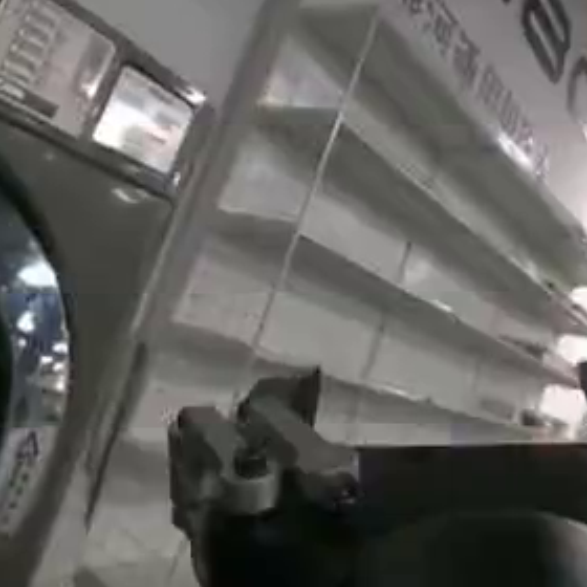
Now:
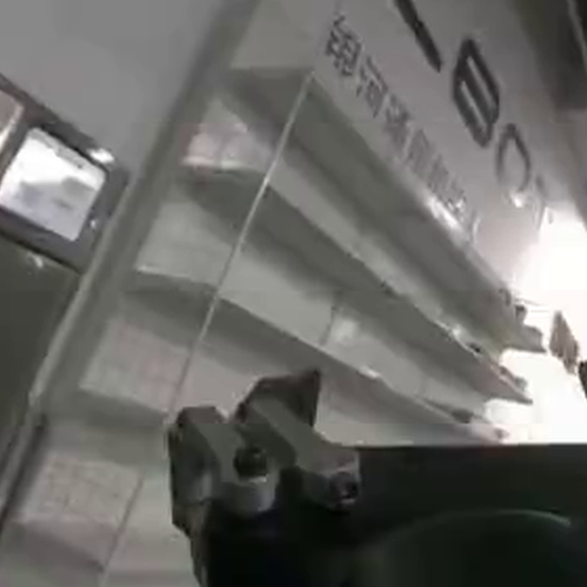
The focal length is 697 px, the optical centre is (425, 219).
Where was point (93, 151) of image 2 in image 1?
[180, 88]
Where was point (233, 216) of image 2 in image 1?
[309, 157]
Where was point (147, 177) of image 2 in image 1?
[227, 117]
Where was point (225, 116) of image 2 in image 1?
[297, 55]
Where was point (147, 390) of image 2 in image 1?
[235, 324]
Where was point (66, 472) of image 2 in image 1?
[165, 396]
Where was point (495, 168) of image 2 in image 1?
[566, 102]
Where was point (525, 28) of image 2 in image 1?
out of view
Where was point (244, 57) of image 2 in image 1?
out of view
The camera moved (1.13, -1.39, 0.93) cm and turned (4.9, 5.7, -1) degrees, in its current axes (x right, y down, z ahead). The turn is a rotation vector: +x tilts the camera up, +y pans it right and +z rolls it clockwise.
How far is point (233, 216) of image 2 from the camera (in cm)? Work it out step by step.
Same point in image 1: (309, 157)
Lens distortion: small
Corrected for the turn = (309, 157) rotated by (-4.9, -5.7, 1) degrees = (238, 213)
Parallax in x = 238 − 233 = 5 px, too small to triangulate
Estimated depth ≈ 204.3 cm
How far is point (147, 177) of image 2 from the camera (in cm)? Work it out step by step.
Same point in image 1: (227, 117)
Lens distortion: small
Corrected for the turn = (227, 117) rotated by (-4.9, -5.7, 1) degrees = (153, 171)
Parallax in x = 153 − 147 = 6 px, too small to triangulate
Estimated depth ≈ 205.0 cm
